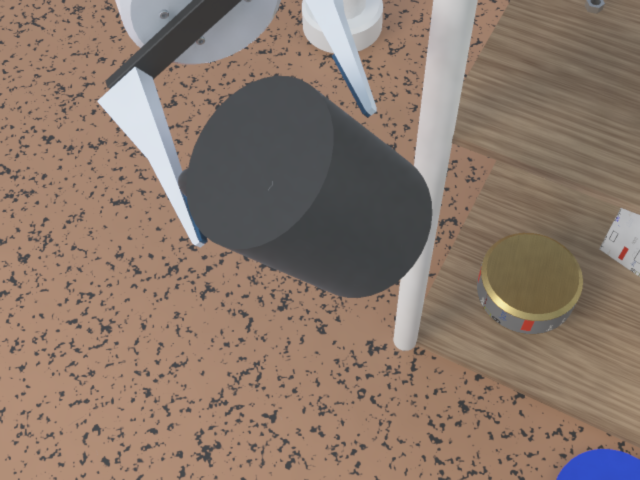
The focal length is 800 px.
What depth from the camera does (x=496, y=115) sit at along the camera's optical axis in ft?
1.482

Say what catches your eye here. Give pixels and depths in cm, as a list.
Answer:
- mug (306,190): 27.8 cm

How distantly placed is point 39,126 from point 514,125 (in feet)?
1.819

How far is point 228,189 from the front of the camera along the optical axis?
0.299 m

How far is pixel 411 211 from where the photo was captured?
32.4 centimetres

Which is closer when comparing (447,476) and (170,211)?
(447,476)

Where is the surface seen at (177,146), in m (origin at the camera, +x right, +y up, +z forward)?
(-0.144, 0.095, 0.810)

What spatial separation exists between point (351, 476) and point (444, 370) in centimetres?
11.9

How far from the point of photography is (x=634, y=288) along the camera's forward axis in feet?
2.310

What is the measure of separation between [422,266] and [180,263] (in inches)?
10.53

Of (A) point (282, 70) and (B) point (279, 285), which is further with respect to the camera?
(A) point (282, 70)

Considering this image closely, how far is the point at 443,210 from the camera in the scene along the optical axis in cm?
76.0

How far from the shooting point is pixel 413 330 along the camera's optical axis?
654 mm

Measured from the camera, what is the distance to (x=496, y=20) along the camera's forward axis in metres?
0.888

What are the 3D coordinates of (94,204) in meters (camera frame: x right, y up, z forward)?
(-0.219, 0.034, 0.776)

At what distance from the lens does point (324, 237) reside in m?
0.291

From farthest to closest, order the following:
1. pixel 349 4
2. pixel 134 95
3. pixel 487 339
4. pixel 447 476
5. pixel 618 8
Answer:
pixel 349 4, pixel 487 339, pixel 447 476, pixel 618 8, pixel 134 95

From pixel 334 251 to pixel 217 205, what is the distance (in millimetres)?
47
